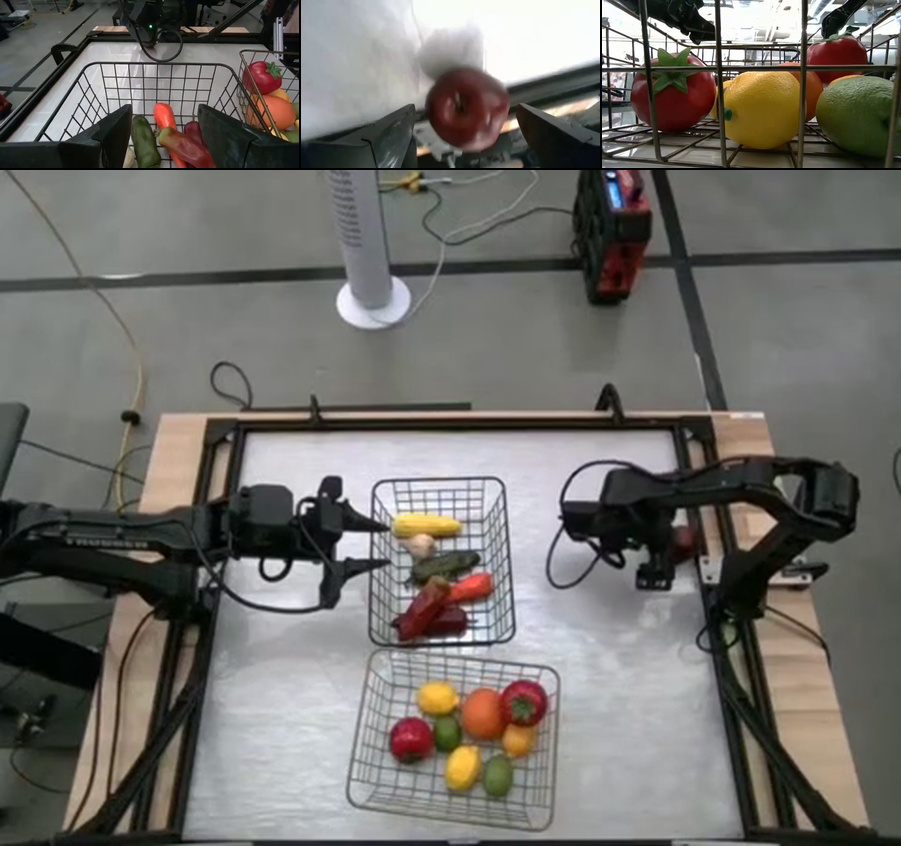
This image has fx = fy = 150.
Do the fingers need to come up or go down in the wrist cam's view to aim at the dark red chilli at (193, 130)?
Move down in the image.

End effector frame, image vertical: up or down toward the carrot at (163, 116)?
Down in the wrist-cam view.

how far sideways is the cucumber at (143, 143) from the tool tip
I'd say 24 millimeters left.

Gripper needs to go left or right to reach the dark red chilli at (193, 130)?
Right, that's it.

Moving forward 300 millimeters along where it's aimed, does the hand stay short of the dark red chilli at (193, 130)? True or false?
false

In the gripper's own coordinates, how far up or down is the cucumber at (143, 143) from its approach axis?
Target offset 131 millimeters down.

